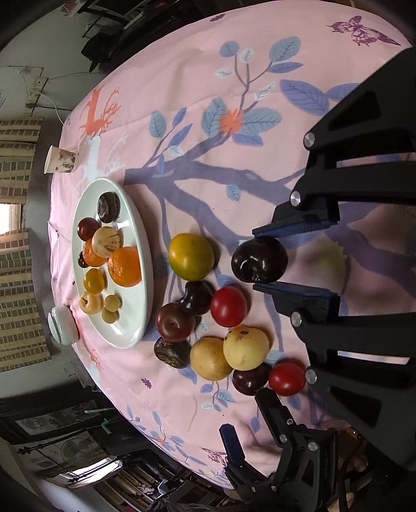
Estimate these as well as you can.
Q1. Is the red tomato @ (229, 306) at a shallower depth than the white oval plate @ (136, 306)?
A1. Yes

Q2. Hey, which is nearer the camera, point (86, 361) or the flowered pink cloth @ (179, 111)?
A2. flowered pink cloth @ (179, 111)

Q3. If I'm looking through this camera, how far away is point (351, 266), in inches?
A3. 4.1

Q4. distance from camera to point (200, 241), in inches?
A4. 6.2

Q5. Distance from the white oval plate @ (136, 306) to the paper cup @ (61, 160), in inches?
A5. 15.6

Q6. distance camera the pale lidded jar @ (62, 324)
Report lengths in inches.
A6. 18.4

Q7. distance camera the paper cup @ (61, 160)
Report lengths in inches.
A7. 12.8

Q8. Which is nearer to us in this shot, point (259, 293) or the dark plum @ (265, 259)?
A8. dark plum @ (265, 259)

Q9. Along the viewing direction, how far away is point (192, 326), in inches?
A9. 7.0

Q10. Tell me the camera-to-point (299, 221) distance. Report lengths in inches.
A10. 3.0

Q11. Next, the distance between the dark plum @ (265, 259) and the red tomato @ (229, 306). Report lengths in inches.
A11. 2.2

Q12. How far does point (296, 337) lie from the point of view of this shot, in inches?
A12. 5.3

